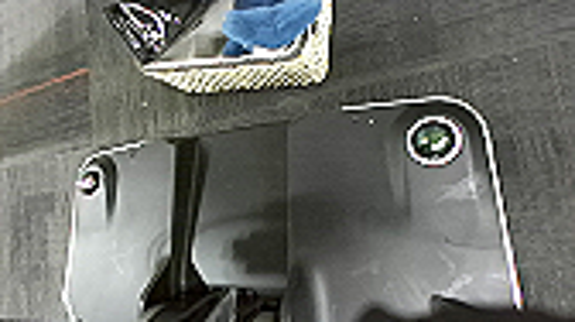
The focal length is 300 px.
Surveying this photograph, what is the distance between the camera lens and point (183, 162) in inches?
19.11

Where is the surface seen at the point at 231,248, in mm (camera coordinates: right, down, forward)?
(-70, 124, 436)

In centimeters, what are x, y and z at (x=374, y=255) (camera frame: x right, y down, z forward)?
(10.8, 10.4, 33.8)

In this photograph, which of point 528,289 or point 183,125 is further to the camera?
point 183,125

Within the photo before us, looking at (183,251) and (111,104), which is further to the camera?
(111,104)

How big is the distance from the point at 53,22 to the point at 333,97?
103.1 cm

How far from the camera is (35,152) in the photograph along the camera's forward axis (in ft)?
3.369

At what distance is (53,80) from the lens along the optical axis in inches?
39.70

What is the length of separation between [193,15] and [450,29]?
489 mm

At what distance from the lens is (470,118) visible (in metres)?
0.321

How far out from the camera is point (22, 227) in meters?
1.036

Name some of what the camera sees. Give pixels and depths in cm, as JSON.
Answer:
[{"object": "basket", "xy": [248, 73], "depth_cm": 61.1}]

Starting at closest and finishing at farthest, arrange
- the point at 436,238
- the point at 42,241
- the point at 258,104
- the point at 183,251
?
the point at 436,238 < the point at 183,251 < the point at 258,104 < the point at 42,241

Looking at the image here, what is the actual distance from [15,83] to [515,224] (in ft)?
5.070

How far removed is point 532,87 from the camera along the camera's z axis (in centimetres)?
52.6

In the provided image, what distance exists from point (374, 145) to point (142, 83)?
29.49 inches

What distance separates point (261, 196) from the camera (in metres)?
0.437

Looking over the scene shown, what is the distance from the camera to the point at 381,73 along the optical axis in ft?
2.043
